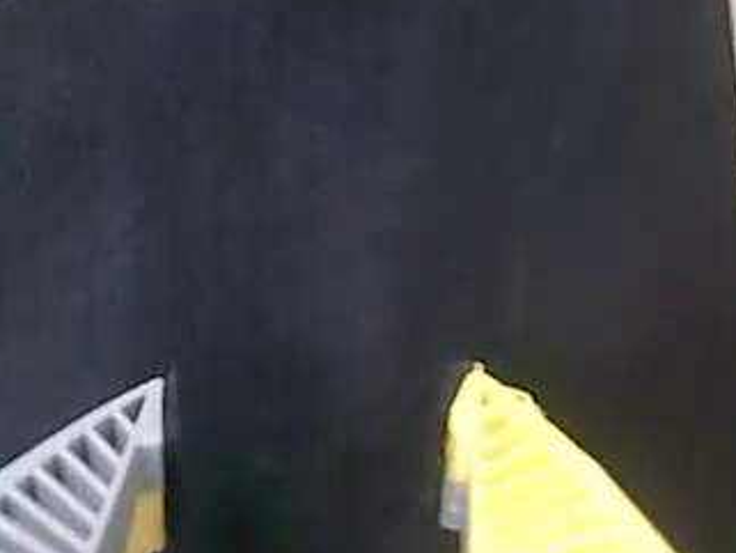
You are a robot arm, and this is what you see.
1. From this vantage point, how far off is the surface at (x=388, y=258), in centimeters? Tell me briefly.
I'd estimate 14.9 centimeters.
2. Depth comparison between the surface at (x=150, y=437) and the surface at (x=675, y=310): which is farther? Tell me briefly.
The more distant is the surface at (x=675, y=310).
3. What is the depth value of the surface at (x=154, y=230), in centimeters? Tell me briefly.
About 14.5 centimeters.
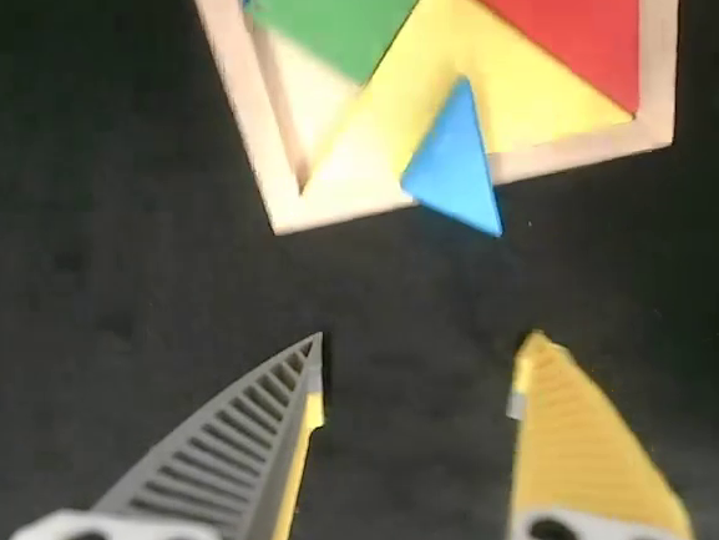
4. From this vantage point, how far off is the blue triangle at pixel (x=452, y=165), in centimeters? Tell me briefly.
I'd estimate 15.4 centimeters.
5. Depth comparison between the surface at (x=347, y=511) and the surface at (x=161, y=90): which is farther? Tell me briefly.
The more distant is the surface at (x=347, y=511).
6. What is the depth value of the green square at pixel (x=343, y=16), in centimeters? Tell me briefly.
About 14.5 centimeters.
